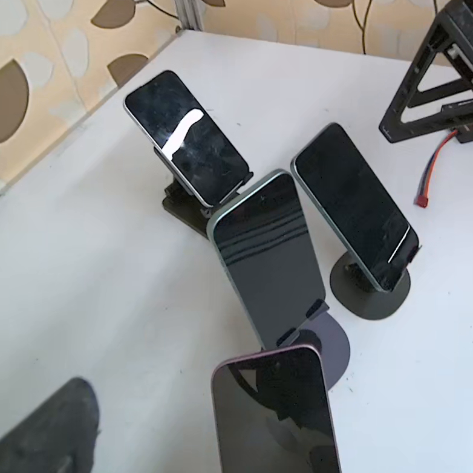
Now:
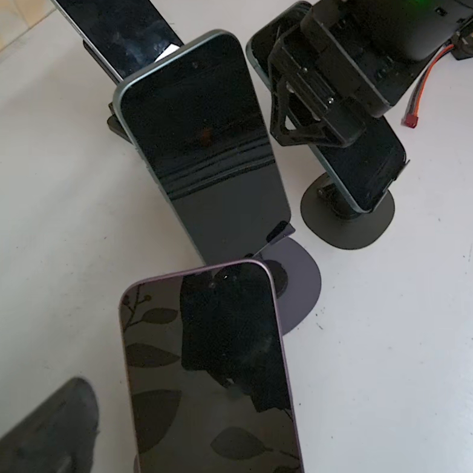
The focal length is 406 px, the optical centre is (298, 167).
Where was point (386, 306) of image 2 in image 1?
[405, 372]
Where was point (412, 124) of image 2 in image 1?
[423, 204]
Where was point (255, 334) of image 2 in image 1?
[310, 404]
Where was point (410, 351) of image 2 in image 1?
[427, 412]
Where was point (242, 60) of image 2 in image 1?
[294, 188]
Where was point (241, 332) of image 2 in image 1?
[300, 401]
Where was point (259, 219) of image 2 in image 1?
[299, 296]
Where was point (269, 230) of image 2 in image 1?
[308, 306]
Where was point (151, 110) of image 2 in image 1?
[232, 232]
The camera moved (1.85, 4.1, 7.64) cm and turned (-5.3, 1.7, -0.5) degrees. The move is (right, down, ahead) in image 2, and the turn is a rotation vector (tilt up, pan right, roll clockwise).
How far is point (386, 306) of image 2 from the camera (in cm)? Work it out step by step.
Same point in image 1: (405, 372)
Lens distortion: small, but non-square pixels can throw off triangulation
Depth by eye ≈ 31.5 cm
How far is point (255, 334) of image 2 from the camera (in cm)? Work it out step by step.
Same point in image 1: (310, 404)
Lens distortion: small, but non-square pixels can throw off triangulation
Depth by eye ≈ 18.5 cm
